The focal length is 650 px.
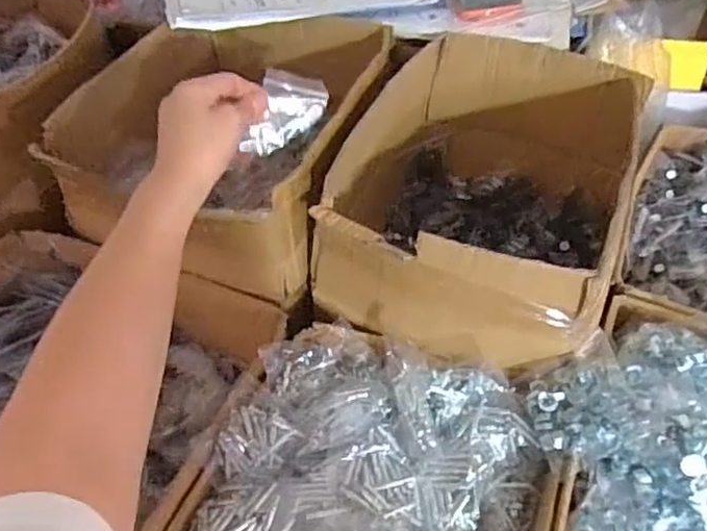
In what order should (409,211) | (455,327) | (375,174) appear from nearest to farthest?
(455,327), (375,174), (409,211)

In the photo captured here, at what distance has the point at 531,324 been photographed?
0.511m

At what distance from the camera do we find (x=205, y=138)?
1.646ft

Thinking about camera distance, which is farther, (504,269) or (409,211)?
(409,211)

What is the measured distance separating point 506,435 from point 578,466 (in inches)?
2.29

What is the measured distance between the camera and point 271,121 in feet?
1.910

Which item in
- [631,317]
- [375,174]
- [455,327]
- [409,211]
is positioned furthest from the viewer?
[409,211]

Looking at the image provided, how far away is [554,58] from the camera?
0.692m

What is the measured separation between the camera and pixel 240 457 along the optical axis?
49.3 centimetres

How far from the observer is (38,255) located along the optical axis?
0.626m

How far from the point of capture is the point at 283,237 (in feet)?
1.841

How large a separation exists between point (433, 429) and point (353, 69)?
0.375 metres

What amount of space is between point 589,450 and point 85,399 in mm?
359

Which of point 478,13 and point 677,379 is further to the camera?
point 478,13

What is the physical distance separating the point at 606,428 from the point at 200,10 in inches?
22.56

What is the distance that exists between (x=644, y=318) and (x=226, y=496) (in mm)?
397

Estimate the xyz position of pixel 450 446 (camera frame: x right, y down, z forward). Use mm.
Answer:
(78, 146, 528)

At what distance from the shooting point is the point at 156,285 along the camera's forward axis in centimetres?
42.8

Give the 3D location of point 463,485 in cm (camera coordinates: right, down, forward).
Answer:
(8.5, 17.0, 50.4)

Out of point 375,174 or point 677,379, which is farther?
point 375,174

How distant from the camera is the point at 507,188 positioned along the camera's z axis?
798 millimetres

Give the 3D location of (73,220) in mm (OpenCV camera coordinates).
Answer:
(-278, -45, 643)

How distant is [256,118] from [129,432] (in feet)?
1.058
